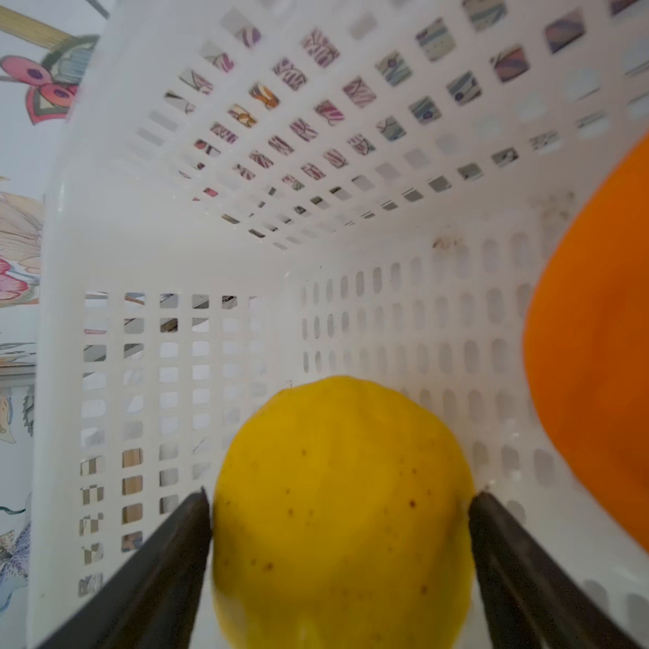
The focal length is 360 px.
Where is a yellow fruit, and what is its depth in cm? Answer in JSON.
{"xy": [341, 505], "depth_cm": 7.8}
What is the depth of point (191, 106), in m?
0.104
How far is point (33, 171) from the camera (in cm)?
18.1
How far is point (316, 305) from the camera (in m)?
0.172
